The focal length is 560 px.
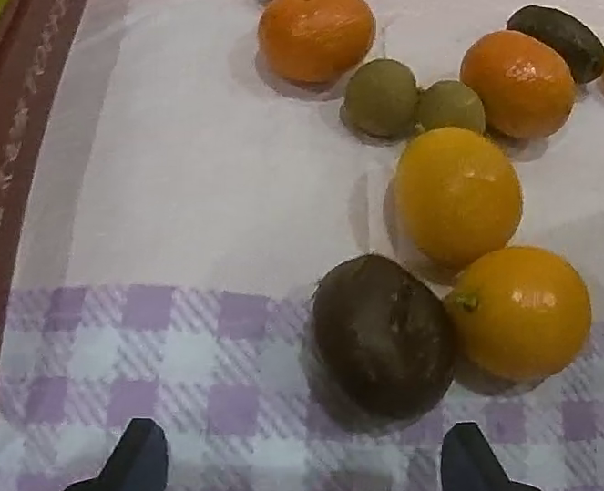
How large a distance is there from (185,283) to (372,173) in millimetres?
69

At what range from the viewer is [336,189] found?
0.17 metres

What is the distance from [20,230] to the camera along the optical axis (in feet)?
0.51

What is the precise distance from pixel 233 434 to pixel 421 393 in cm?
4.7

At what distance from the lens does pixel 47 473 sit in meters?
0.12

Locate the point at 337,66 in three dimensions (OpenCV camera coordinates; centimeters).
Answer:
(1.2, -5.9, 17.8)

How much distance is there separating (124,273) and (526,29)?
168mm

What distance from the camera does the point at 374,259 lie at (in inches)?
5.32

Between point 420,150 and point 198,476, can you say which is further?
point 420,150

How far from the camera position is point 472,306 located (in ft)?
0.43

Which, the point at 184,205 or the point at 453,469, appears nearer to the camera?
the point at 453,469

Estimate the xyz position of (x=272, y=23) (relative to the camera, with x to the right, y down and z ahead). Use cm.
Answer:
(-0.9, -7.3, 17.4)

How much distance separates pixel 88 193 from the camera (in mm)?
163

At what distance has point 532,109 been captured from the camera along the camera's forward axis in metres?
0.17

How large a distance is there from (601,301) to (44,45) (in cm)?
20.3

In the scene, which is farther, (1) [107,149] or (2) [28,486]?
(1) [107,149]

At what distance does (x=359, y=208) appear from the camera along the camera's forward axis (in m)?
0.17
